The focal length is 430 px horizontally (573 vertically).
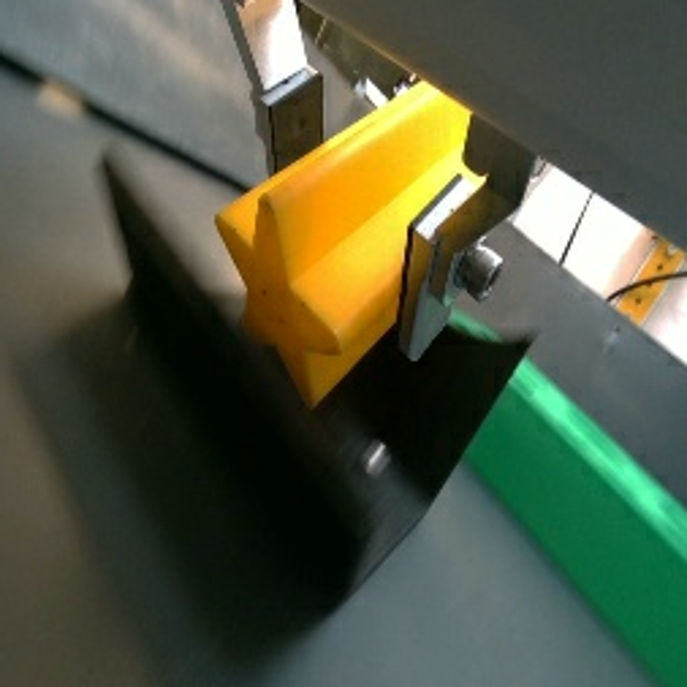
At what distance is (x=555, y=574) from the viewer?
9.24 inches

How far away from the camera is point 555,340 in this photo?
551 mm

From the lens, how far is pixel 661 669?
0.714 ft

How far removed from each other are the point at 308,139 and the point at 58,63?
22.2cm

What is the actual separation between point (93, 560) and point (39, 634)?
0.014 m

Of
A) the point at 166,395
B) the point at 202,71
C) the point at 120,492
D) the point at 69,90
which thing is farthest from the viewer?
the point at 202,71

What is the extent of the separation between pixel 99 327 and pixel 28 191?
0.070m

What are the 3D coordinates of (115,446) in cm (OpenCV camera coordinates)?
(-5.9, 2.0, 10.7)

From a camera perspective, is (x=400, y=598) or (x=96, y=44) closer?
(x=400, y=598)

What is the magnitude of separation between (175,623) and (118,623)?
1.1cm

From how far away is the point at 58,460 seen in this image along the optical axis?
0.094m

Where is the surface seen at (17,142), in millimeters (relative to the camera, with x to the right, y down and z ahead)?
(-149, -69, 189)

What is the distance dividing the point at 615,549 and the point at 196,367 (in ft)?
0.755

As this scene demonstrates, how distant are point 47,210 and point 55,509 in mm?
118

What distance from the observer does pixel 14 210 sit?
0.494 feet

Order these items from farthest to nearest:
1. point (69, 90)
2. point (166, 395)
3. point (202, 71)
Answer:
point (202, 71)
point (69, 90)
point (166, 395)

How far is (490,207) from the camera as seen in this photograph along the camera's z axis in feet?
0.311

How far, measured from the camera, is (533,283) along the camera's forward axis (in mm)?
572

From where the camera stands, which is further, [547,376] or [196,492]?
[547,376]

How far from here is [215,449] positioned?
131 millimetres

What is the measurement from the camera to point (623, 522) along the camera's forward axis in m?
0.228

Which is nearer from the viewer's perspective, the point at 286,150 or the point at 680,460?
the point at 286,150

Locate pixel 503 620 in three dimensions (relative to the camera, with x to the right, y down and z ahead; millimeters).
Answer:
(64, 83, 169)
